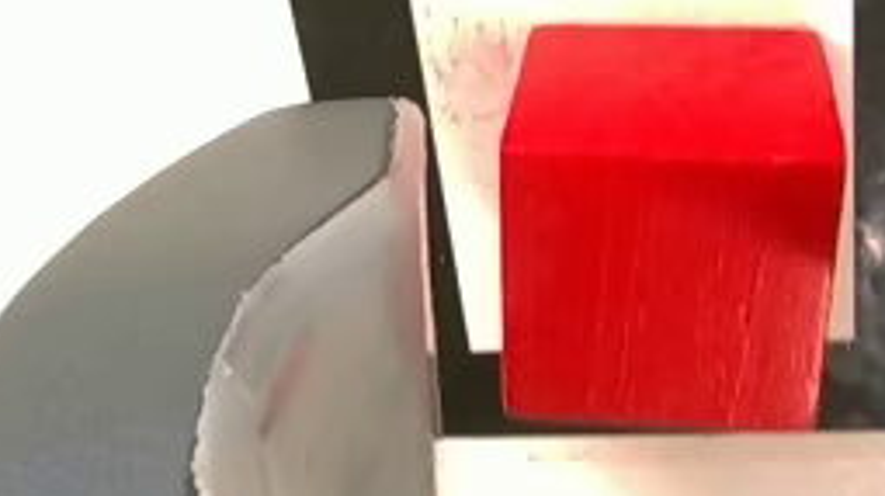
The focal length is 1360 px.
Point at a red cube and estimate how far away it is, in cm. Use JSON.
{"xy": [675, 168], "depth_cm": 15.7}
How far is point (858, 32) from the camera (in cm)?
18.6
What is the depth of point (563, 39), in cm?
18.8
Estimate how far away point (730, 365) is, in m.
0.169
